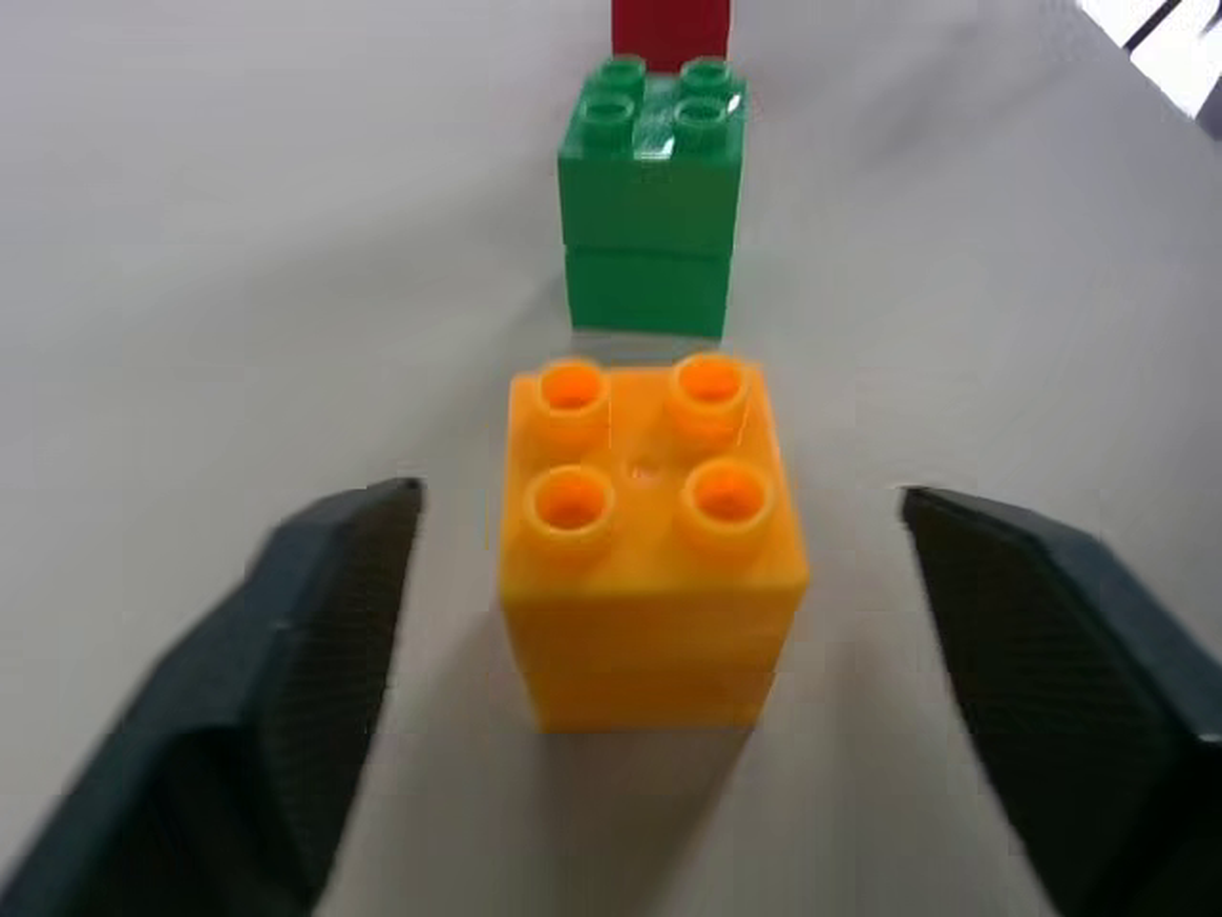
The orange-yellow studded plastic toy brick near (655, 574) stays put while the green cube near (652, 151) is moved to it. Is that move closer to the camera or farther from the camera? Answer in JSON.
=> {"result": "closer"}
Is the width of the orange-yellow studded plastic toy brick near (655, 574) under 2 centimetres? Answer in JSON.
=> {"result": false}
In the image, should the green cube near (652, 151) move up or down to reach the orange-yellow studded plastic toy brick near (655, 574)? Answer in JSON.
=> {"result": "down"}
